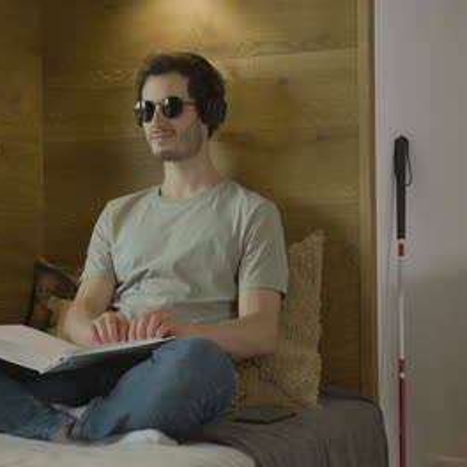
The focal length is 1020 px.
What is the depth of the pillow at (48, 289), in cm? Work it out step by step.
Opposite edges: (54, 264), (43, 331)
Actual size ≈ 20.2 cm
Apparent size = sqrt((54 - 43)^2 + (331 - 264)^2) = 68 px
Depth = focal length * actual size / apparent size = 1020 * 20.2 / 68 = 303.0 cm
